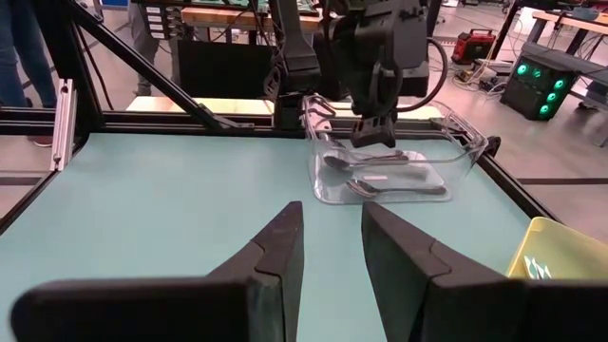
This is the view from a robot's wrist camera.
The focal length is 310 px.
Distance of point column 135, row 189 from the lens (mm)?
459 mm
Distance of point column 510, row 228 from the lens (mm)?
445 mm
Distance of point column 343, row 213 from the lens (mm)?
452 mm
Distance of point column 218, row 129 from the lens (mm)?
598 mm
